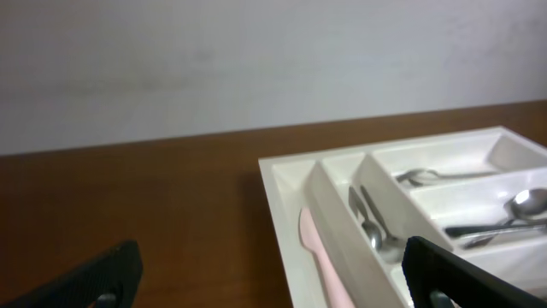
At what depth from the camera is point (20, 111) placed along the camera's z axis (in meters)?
0.549

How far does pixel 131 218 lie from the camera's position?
0.408m

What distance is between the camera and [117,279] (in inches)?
3.20

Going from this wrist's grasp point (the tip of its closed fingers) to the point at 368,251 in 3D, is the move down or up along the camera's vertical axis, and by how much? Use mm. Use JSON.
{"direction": "down", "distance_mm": 68}

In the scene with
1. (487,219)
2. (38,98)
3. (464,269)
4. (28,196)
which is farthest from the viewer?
(38,98)

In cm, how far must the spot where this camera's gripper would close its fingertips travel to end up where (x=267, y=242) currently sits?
27.7

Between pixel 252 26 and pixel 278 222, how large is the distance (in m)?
0.393

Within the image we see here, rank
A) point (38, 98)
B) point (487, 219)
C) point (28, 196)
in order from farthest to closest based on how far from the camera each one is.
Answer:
point (38, 98) → point (28, 196) → point (487, 219)

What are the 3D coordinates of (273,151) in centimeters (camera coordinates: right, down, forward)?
(-0.1, -0.5, 55.2)

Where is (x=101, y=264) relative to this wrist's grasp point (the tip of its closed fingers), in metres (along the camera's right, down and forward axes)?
(-0.046, -0.004, -0.021)

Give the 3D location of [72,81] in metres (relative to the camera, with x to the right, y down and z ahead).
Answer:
(-0.395, -0.142, 0.536)

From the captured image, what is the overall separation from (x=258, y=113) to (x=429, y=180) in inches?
14.34

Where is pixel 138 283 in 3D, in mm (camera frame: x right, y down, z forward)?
(-47, 44, 95)

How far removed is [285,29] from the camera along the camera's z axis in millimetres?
547

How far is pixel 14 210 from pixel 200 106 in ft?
1.165

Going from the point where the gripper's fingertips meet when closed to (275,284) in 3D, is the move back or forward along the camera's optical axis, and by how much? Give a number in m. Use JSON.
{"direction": "forward", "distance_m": 0.212}

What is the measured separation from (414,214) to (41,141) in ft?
2.357

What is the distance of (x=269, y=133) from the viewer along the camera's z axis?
2.025 ft

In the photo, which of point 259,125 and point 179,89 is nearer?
point 179,89

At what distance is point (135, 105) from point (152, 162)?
0.134 metres

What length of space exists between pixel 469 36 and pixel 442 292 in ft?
2.364

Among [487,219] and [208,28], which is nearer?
[487,219]

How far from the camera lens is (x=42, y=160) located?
0.562m

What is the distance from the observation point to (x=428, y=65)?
24.71 inches

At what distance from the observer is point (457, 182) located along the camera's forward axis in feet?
1.214

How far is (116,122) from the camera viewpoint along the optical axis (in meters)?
0.589

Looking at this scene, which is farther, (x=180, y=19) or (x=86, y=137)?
(x=86, y=137)
